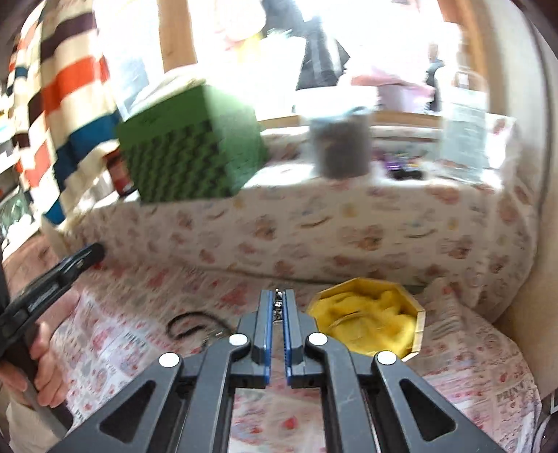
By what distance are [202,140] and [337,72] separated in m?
0.447

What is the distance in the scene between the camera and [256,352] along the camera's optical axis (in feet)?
0.234

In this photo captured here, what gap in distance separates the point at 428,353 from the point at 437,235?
0.449 feet

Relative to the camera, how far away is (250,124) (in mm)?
279

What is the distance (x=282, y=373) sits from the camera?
194 millimetres

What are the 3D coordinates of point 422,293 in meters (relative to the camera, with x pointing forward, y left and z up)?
(0.242, -0.192, -0.087)

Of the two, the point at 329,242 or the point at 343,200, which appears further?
the point at 329,242

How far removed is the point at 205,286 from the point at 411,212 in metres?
0.309

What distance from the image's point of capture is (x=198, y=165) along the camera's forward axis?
231 millimetres

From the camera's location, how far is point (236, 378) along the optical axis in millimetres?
64

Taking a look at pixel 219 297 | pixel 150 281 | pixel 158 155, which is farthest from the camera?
pixel 150 281

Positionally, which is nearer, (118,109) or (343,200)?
(343,200)

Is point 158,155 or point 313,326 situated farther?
point 158,155

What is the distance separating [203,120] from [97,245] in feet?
0.547

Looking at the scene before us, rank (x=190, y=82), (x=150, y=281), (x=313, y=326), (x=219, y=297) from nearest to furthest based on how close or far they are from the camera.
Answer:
1. (x=313, y=326)
2. (x=190, y=82)
3. (x=219, y=297)
4. (x=150, y=281)

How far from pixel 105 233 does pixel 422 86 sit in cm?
75.5

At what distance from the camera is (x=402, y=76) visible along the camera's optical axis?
282mm

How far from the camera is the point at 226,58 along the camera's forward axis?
0.540 meters

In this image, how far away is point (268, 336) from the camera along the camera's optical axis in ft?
0.259

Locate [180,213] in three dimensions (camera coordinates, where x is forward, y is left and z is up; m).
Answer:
(0.314, 0.148, 0.022)

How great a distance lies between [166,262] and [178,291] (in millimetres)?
102

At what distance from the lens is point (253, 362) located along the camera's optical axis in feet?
0.229

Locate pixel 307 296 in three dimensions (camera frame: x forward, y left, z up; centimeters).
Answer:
(28.4, -3.7, -9.3)
